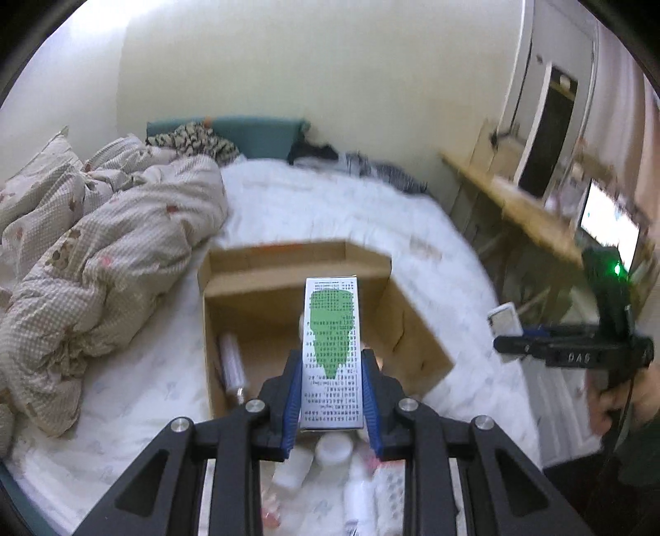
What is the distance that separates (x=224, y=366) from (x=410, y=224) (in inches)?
25.86

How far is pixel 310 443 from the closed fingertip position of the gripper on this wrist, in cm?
21.0

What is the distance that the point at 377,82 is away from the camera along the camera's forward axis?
0.829 metres

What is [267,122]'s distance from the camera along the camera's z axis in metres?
0.935

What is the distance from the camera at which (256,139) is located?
0.986m

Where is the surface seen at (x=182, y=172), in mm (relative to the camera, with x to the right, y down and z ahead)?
(-370, -292, 507)

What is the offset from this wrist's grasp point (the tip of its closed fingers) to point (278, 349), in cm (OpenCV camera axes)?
(-8.1, 5.7, 24.6)

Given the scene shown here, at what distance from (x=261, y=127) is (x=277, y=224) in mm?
672

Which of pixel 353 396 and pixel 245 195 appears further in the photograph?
pixel 245 195

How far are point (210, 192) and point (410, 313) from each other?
1.670 feet

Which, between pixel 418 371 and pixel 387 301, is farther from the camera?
pixel 387 301

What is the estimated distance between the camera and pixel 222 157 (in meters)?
0.934

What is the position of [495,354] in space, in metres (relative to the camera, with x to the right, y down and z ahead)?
(0.325, 0.128, 0.419)

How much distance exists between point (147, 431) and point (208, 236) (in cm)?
42.1

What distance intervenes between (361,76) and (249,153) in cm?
63.3

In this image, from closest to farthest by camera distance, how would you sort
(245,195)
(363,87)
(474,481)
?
(474,481) < (245,195) < (363,87)

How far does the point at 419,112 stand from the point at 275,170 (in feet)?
2.301

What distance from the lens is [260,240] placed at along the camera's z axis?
564 millimetres

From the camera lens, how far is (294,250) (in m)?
0.512

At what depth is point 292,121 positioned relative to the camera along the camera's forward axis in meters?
0.935

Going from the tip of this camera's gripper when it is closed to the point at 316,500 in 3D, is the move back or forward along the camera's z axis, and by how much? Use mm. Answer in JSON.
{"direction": "forward", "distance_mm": 89}

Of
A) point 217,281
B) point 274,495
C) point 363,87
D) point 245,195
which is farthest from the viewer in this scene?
point 363,87

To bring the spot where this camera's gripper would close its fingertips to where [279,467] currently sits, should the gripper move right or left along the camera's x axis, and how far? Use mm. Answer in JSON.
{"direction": "left", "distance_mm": 57}

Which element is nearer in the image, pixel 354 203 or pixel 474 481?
pixel 474 481

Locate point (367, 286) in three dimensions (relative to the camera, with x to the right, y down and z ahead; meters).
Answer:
(0.057, -0.005, 0.399)

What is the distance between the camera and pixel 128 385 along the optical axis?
0.883 feet

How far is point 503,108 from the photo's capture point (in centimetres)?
77.6
